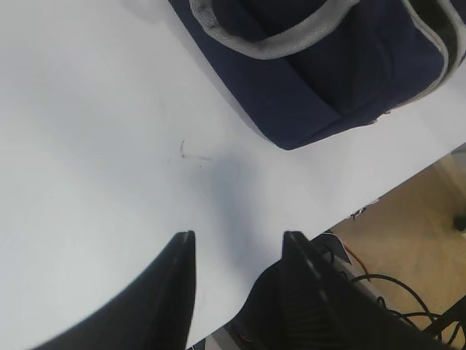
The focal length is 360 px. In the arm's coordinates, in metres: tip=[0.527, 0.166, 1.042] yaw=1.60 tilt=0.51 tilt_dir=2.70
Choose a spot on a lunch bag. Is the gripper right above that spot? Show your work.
Lunch bag: pixel (328, 73)
Spot straight below the gripper: (175, 217)
Gap right in the image ≈ 0.089 m
Gap up in the image ≈ 0.108 m
Image right, in the arm's axes = (cos(yaw), sin(yaw)) = (cos(1.60), sin(1.60)) = (-0.029, 1.000)
Image up, in the arm's axes = (-sin(yaw), cos(yaw)) = (-1.000, -0.029)
Move = gap right × image right + gap up × image up = 0.089 × (-0.029, 1.000) + 0.108 × (-1.000, -0.029) = (-0.111, 0.086) m
New position = tip + move = (0.527, 0.166) + (-0.111, 0.086) = (0.416, 0.252) m
Distance to move = √((-0.111)² + 0.086²) = 0.140 m
Lined up (within 0.02 m)? 0.140 ≥ 0.02, so no
